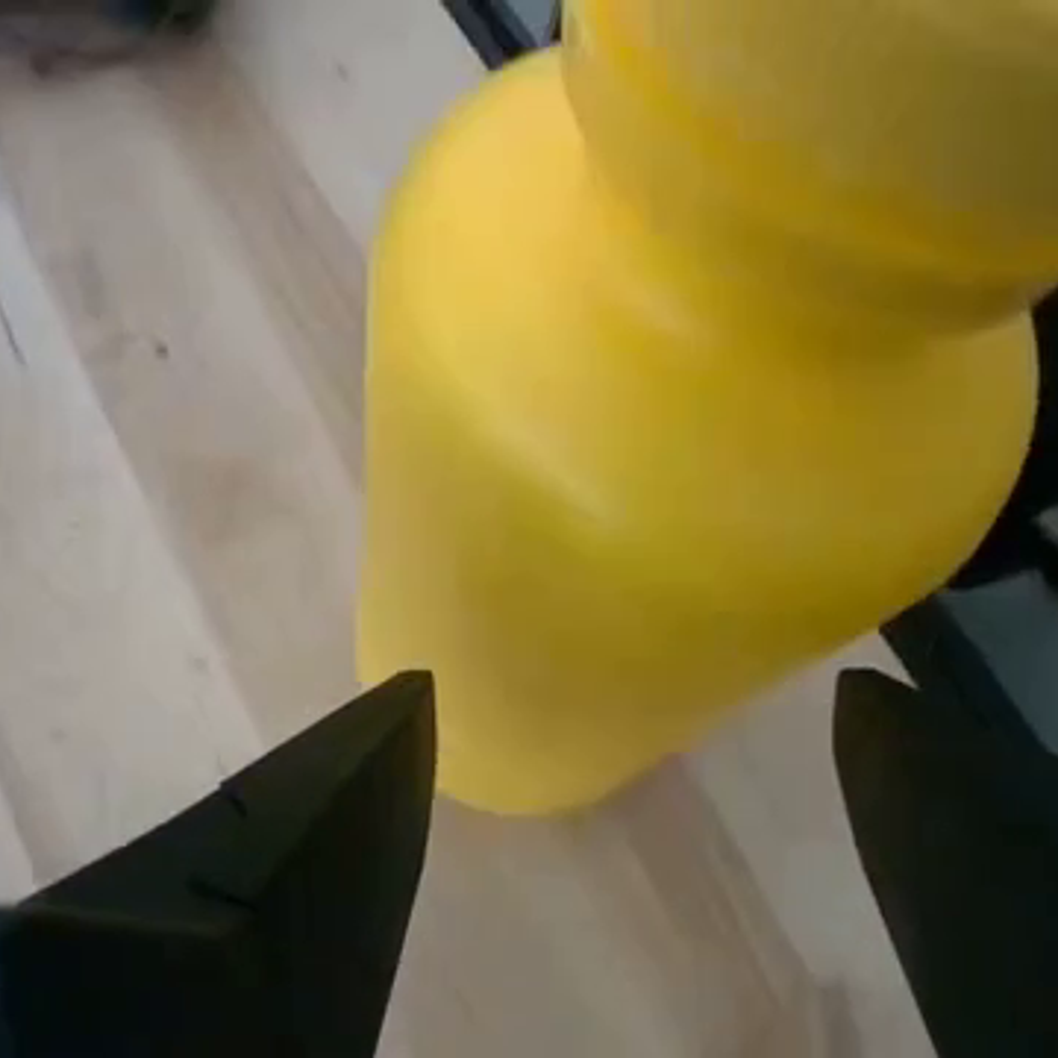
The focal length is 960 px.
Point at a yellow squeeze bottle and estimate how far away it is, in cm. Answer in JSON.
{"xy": [742, 216], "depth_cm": 6.3}
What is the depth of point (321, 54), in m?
0.277
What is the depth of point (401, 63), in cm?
28.3
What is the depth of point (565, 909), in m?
0.193
